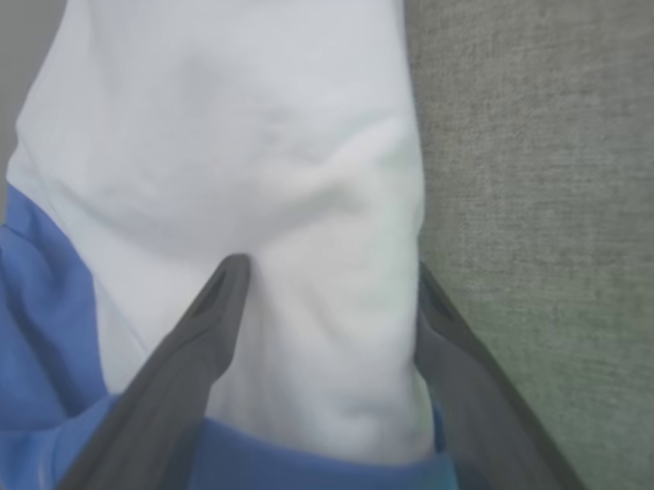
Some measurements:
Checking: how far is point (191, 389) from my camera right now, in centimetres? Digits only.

7.4

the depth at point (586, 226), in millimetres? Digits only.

92

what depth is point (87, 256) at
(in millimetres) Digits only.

130

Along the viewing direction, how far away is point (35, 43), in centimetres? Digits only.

25.9

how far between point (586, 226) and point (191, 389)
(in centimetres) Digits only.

9.4

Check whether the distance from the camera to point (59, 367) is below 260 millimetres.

yes

